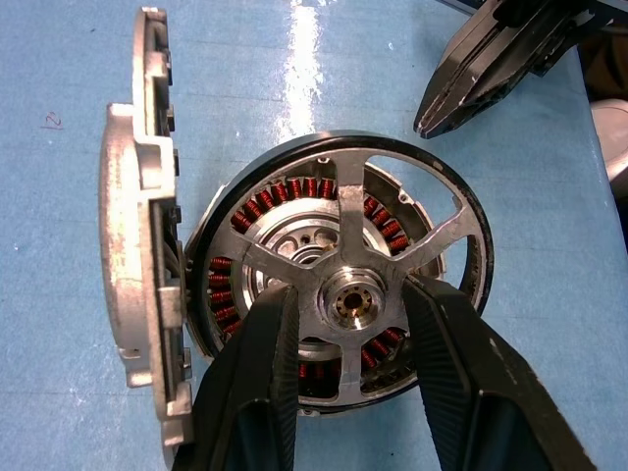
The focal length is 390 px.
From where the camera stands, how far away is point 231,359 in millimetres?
69

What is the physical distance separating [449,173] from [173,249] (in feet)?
0.218

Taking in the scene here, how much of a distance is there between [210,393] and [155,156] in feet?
0.135

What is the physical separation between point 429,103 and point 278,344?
13.5 cm

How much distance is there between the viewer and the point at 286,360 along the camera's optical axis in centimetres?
7.1

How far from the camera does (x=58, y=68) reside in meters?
0.198

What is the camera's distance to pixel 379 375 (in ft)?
0.362

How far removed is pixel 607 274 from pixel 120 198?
0.213 m

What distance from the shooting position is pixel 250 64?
0.678ft

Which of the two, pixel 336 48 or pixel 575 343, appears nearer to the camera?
pixel 575 343

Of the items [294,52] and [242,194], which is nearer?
[242,194]

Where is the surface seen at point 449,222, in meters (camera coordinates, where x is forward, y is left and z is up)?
(0.099, -0.035, 0.004)

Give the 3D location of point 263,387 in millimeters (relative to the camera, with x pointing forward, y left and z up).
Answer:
(62, 8, -24)

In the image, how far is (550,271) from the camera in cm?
18.3

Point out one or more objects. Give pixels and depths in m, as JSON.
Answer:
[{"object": "grey lid", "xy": [138, 255], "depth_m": 0.064}, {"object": "spoked rotor", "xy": [345, 210], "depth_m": 0.095}]

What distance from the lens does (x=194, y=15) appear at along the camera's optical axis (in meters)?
0.214

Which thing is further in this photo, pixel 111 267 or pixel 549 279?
pixel 549 279

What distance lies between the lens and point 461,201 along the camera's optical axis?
0.097 metres
